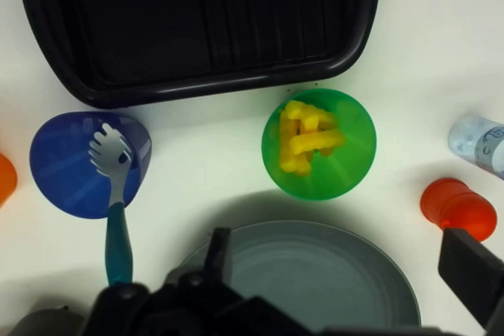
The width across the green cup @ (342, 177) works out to 83 mm.
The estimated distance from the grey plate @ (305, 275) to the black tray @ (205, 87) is 205 mm.
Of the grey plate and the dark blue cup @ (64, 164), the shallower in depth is the dark blue cup.
